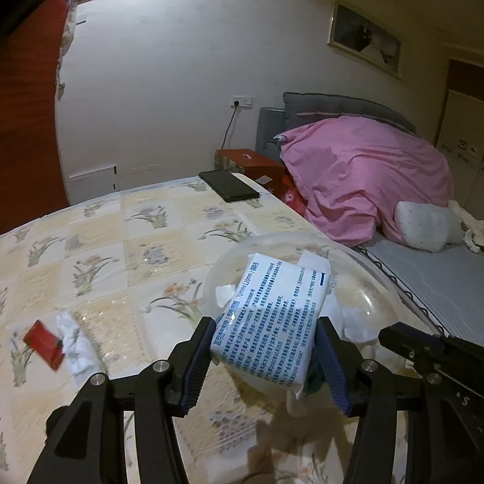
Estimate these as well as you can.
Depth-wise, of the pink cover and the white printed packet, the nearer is the white printed packet.
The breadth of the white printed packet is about 4.7 cm.
